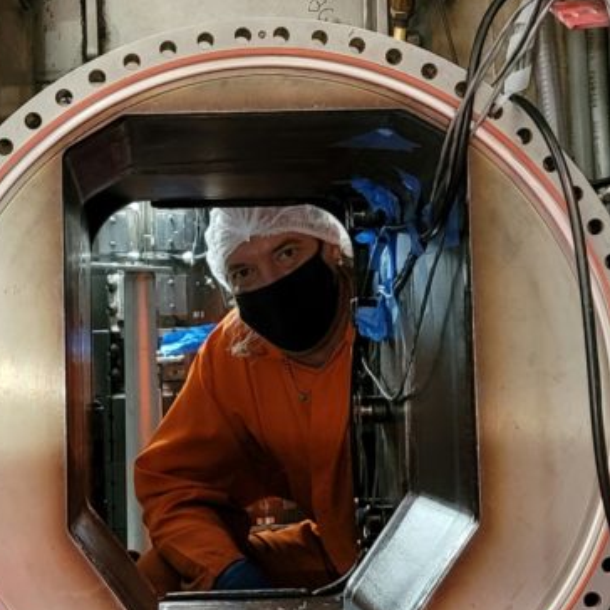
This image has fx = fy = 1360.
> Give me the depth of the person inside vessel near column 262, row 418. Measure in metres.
Approx. 2.61 m.
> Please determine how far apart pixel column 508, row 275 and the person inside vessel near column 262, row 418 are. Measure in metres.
Approx. 1.26 m.
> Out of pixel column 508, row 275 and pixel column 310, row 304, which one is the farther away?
Pixel column 310, row 304.
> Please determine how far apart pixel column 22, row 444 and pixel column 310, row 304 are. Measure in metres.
Approx. 1.20 m.
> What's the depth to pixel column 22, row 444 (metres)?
Approx. 1.37 m.
